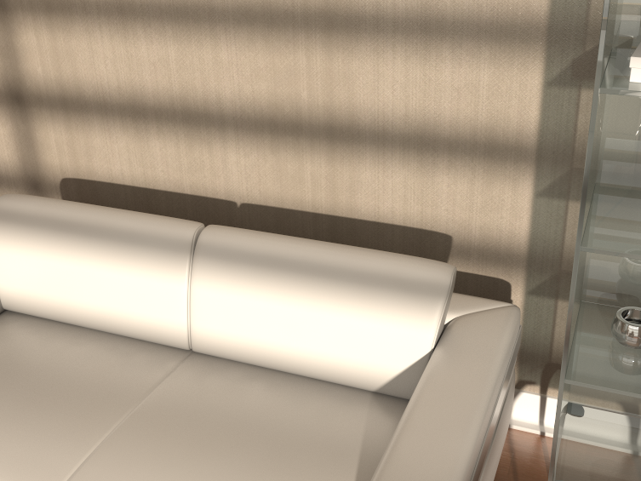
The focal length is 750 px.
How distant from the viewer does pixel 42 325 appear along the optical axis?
7.75 feet

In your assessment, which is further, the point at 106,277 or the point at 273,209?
the point at 273,209

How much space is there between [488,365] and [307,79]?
3.30 feet

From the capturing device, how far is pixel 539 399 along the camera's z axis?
239 cm

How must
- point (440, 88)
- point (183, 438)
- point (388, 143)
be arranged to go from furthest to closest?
1. point (388, 143)
2. point (440, 88)
3. point (183, 438)

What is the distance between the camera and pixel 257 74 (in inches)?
90.8

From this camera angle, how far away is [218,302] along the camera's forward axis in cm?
210

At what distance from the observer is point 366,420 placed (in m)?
1.90

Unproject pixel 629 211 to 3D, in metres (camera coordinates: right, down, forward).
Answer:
(0.67, -0.06, 1.60)

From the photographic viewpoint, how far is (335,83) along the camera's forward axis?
2.21 m

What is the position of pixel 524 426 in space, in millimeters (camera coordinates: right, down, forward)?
(656, 598, 2416)

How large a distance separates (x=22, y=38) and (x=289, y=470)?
69.2 inches

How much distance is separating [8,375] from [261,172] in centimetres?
94

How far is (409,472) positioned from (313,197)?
112 cm

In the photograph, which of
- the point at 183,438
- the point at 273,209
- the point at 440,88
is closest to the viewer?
the point at 183,438

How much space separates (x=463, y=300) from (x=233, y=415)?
67 cm

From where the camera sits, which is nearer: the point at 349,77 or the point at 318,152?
the point at 349,77

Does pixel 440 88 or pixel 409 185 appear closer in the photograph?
pixel 440 88

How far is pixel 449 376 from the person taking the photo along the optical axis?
1744 millimetres

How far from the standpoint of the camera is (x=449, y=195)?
2223 mm

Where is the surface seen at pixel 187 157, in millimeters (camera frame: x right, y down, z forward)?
(-444, -277, 2549)

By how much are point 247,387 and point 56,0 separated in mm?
1423

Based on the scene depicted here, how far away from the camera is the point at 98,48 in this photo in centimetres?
250
